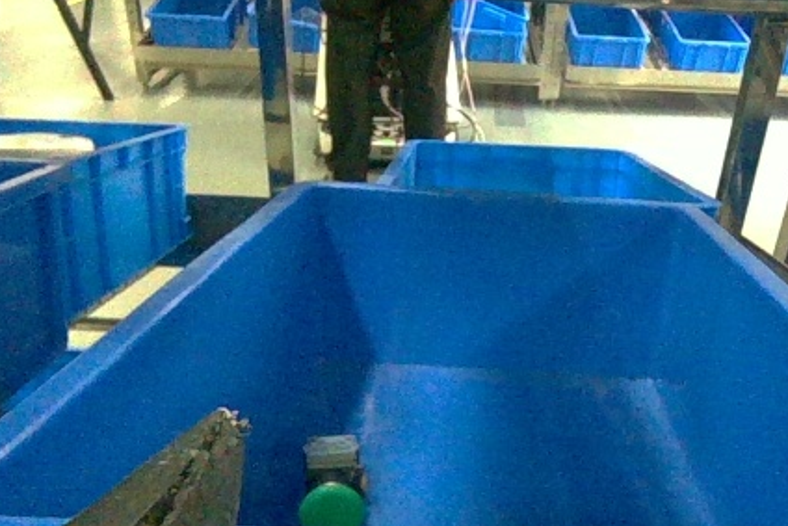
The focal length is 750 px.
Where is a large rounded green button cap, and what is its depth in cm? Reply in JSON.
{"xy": [331, 508], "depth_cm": 46.4}
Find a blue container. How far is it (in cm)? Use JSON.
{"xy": [426, 164], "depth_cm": 104.5}
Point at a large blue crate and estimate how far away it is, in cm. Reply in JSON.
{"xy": [584, 499], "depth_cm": 53.1}
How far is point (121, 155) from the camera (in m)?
0.86
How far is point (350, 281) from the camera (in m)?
0.67
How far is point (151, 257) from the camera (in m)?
0.94
